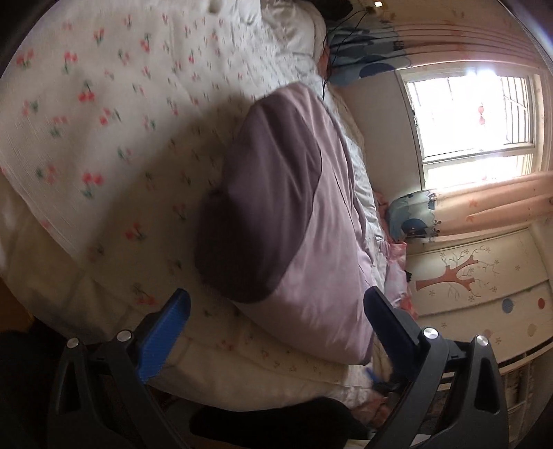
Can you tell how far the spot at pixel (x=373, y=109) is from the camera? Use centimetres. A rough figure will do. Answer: 94
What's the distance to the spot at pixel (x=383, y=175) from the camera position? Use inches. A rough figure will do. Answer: 49
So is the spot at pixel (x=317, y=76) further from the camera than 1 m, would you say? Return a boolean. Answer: false
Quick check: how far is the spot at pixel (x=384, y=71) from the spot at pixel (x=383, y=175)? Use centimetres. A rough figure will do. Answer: 71
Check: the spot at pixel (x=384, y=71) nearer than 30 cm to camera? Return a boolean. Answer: false
